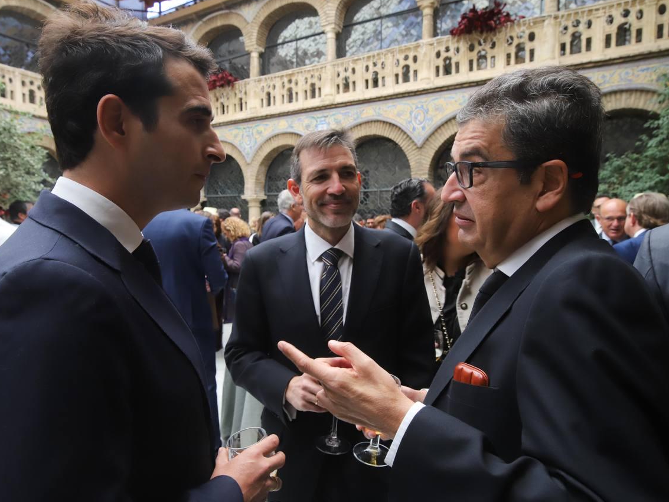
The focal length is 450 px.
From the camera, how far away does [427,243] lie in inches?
105

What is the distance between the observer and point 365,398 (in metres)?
1.07

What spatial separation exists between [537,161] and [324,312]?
109 cm

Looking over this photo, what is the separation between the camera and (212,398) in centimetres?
336

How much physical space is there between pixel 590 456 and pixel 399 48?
33.2 ft

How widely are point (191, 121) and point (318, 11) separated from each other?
38.3ft

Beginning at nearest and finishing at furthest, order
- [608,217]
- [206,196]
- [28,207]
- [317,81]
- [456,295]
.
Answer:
[456,295] < [608,217] < [28,207] < [317,81] < [206,196]

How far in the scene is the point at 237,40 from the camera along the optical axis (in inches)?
507

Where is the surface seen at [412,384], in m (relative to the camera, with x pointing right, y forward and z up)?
(0.34, 1.97, -0.58)

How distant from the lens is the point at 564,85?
3.74 feet

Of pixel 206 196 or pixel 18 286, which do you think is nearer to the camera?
pixel 18 286

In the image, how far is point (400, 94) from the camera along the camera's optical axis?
960cm

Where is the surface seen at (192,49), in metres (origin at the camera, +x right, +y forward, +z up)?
(-0.33, 1.03, 0.47)

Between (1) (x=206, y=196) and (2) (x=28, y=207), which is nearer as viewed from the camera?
(2) (x=28, y=207)

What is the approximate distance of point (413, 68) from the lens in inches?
377

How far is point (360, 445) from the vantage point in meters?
1.73

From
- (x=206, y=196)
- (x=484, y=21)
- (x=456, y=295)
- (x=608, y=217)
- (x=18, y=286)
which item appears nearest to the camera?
(x=18, y=286)

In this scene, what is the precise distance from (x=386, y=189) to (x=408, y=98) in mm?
2104

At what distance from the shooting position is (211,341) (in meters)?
3.73

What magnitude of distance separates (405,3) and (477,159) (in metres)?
10.9

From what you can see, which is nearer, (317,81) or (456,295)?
(456,295)

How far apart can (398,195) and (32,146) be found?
9.14 m

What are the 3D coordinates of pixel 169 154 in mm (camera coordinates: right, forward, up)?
(-363, 962, 212)
